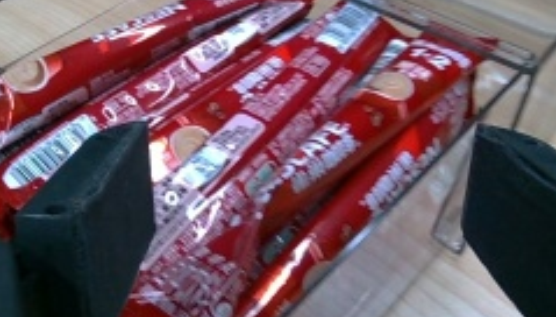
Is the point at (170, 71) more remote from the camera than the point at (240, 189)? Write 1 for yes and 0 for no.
1
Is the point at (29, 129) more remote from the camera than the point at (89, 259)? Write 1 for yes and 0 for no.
1
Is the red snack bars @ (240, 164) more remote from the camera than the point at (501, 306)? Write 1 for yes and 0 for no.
0
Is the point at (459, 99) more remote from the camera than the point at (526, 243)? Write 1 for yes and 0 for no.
1
